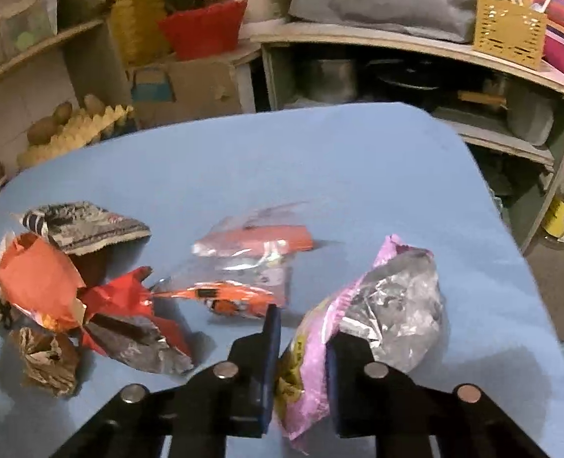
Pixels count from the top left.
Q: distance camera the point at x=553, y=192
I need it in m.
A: approx. 0.515 m
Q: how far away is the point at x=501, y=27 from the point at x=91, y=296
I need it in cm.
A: approx. 72.8 cm
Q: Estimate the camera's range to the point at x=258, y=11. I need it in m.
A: approx. 0.713 m
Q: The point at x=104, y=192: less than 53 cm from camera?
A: yes
